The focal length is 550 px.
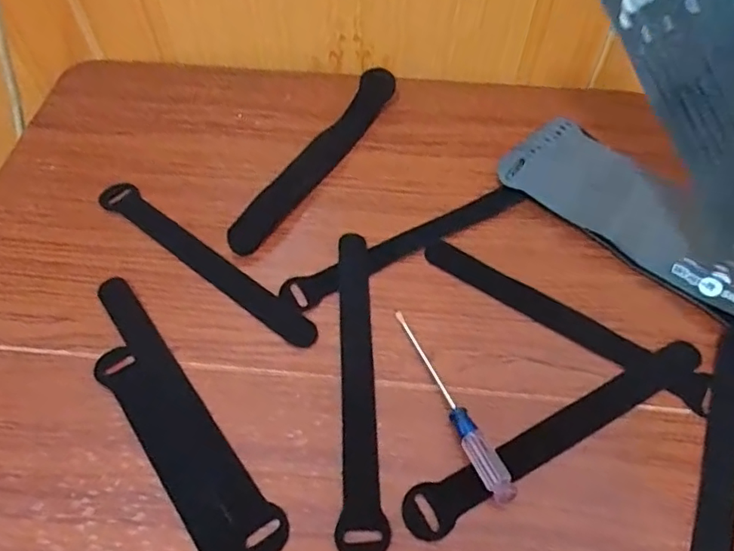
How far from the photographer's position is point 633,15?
0.316m

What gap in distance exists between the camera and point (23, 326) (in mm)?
349

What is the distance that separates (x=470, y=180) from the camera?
41.7cm

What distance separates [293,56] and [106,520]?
395 mm

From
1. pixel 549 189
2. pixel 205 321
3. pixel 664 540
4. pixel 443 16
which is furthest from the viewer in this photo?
pixel 443 16

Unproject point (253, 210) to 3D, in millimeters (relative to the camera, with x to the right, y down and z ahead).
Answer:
(-79, -45, 387)

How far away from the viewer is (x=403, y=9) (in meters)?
0.470

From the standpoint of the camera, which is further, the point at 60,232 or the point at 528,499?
the point at 60,232

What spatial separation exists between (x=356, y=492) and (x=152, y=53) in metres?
0.427

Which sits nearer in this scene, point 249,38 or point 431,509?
point 431,509

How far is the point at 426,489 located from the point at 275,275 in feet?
0.540

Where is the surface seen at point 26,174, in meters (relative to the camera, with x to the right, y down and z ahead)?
(-0.258, -0.076, 0.419)

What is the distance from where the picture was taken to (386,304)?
1.164 feet

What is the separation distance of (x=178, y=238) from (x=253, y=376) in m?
0.130

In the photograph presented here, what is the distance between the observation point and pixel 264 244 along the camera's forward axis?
383 mm

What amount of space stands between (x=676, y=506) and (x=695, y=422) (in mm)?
51

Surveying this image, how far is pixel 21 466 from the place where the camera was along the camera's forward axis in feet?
0.996

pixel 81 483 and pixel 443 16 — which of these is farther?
pixel 443 16

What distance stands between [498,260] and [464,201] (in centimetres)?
5.7

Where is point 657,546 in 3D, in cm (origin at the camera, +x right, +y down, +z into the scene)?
(14.6, 13.7, 27.9)

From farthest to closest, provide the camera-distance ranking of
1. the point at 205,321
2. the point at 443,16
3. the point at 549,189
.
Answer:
1. the point at 443,16
2. the point at 549,189
3. the point at 205,321

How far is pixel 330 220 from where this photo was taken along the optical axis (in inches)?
15.50

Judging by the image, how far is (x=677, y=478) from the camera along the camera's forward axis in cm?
29.7
